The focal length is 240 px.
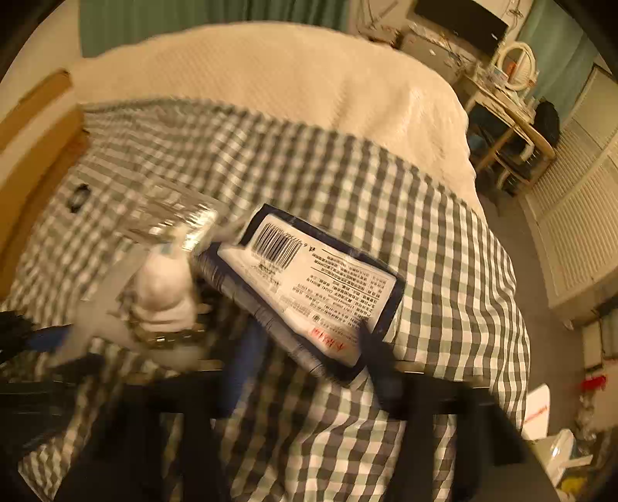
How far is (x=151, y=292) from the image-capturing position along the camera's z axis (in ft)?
0.37

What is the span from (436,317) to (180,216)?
8.62 inches

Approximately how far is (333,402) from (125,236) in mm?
212

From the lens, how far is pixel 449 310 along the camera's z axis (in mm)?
156

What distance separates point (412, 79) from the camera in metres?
0.28

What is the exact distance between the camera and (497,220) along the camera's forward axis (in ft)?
4.14

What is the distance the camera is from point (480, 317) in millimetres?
155

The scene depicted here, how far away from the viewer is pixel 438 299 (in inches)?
6.26

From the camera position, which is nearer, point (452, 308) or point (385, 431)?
point (385, 431)

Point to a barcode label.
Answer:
[313, 280]

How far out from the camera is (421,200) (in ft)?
0.66

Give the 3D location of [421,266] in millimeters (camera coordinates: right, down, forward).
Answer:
(89, 7, 172)

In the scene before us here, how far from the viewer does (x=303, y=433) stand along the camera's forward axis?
0.12m

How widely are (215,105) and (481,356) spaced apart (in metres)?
0.40

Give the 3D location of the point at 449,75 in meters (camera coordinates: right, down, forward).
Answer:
(0.999, -1.302, 1.094)

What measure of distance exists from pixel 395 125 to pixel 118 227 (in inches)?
12.58

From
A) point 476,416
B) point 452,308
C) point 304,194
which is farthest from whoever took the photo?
point 304,194

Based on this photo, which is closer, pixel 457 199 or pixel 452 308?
pixel 452 308
